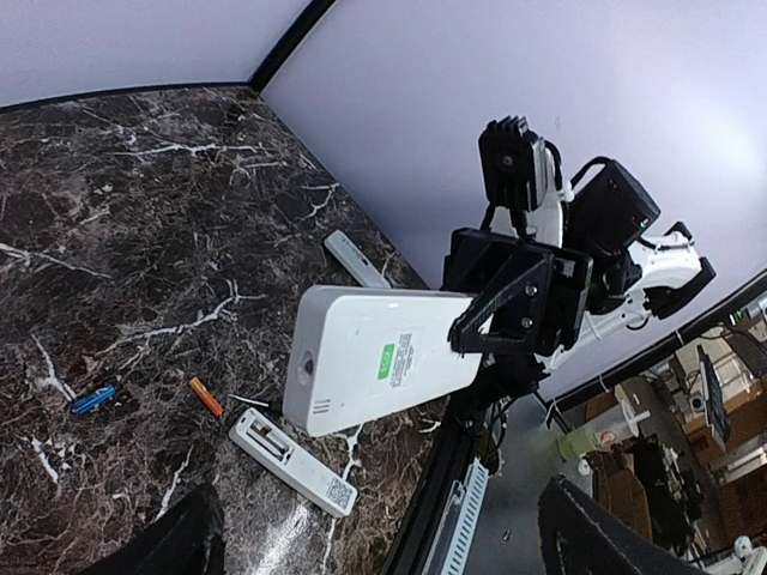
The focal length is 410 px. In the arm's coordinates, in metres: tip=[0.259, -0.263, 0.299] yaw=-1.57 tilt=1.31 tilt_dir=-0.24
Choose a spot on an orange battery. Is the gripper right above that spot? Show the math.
Orange battery: at (195, 383)
Going straight down, the gripper lands at: (139, 554)
Offset right in the picture ≈ 0.009 m
Offset up in the picture ≈ 0.170 m
Picture right, in the arm's axes = (cos(yaw), sin(yaw)) = (cos(-1.57), sin(-1.57)) = (0.001, -1.000)
Picture up, in the arm's axes = (-sin(yaw), cos(yaw)) = (1.000, 0.001)
Move = offset right · picture right + offset up · picture up = 0.009 · (0.001, -1.000) + 0.170 · (1.000, 0.001) = (0.170, -0.009) m
New position = tip + move = (0.259, -0.263) + (0.170, -0.009) = (0.429, -0.272) m
Distance to move = √(0.170² + (-0.009)²) = 0.170 m
Lined up (within 0.02 m)? 0.170 ≥ 0.02, so no
